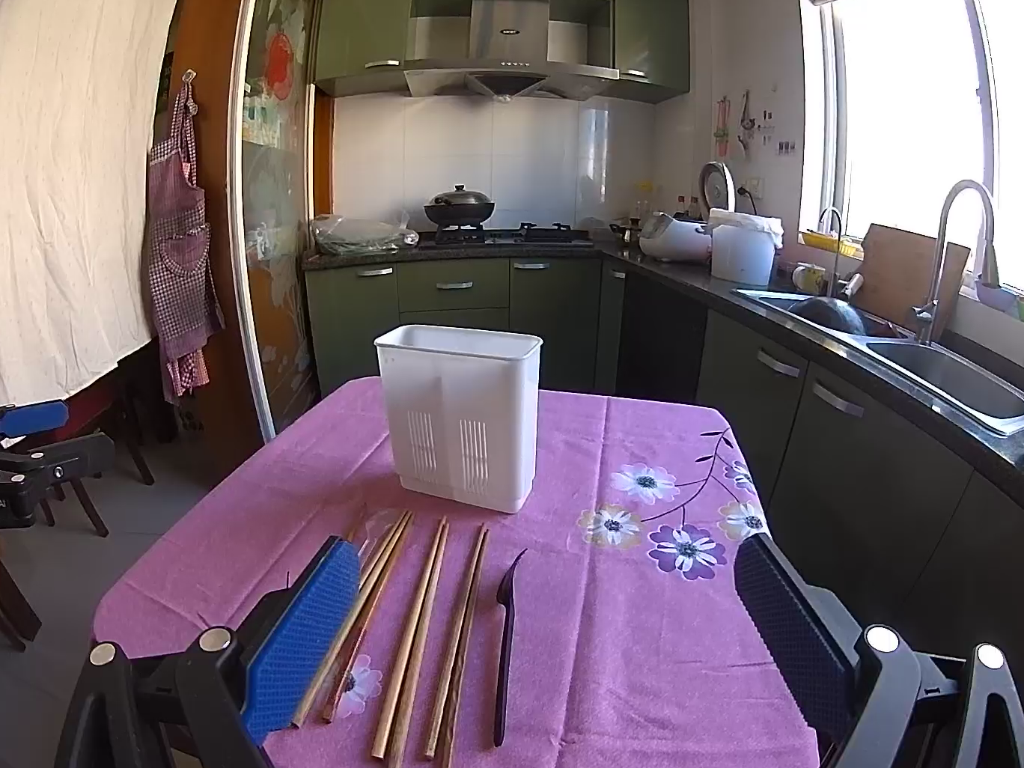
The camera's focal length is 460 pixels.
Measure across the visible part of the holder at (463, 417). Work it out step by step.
Actual size ≈ 16.4 cm
Edge pixels: (450, 499), (459, 328)
Size in the image = sqrt((459 - 450)^2 + (499 - 328)^2) = 171 px
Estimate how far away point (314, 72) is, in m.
1.42
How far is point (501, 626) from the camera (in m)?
0.31
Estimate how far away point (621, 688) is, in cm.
26.4
